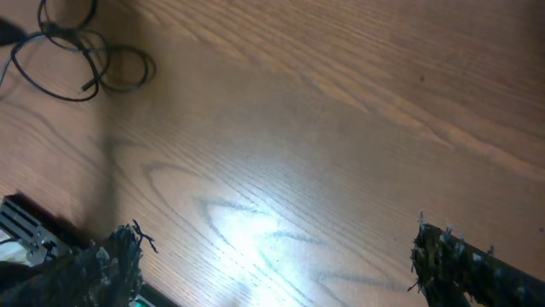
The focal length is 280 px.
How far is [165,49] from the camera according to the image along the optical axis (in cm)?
43.0

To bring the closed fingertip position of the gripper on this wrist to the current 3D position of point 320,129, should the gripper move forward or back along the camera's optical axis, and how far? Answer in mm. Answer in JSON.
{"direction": "forward", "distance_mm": 273}

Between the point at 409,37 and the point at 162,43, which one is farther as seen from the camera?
the point at 162,43

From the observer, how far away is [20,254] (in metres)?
0.47

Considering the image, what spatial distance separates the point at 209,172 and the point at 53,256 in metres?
0.30

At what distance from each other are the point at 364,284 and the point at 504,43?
332 millimetres

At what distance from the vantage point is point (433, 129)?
332 millimetres

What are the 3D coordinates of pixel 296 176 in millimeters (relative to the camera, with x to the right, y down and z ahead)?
(37, 33, 376)

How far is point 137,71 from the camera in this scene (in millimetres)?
443

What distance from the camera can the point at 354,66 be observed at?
35.6 centimetres

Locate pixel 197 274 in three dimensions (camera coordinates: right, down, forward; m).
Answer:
(-0.110, 0.185, 0.417)

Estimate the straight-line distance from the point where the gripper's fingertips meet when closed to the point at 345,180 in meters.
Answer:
0.28

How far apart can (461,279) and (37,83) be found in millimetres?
659

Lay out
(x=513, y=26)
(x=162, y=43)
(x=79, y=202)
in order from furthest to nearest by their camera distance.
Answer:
(x=79, y=202) → (x=162, y=43) → (x=513, y=26)

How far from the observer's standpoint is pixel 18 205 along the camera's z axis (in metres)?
0.49

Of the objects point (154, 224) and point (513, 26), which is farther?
point (154, 224)

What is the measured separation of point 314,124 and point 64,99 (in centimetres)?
44.1

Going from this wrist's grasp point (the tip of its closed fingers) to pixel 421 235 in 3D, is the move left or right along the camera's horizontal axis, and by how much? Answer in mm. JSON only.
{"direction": "right", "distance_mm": 50}

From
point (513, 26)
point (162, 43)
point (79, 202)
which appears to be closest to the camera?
point (513, 26)

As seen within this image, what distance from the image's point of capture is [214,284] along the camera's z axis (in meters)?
0.41

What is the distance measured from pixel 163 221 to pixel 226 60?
10.43 inches

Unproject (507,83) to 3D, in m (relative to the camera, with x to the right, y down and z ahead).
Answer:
(0.272, -0.079, 0.312)

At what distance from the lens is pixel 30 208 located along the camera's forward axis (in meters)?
0.50

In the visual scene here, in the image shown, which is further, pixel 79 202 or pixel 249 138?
pixel 79 202

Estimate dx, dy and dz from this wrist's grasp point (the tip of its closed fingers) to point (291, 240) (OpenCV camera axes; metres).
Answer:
(0.030, 0.087, 0.284)

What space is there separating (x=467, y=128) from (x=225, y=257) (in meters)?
0.36

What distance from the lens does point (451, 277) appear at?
7.7 centimetres
